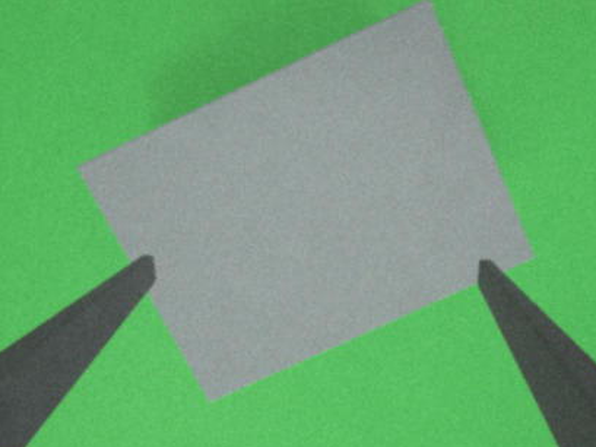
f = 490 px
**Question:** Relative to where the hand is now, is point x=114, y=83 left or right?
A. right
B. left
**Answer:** B

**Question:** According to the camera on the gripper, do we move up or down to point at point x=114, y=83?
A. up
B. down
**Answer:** A

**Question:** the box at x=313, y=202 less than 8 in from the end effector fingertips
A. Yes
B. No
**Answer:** A

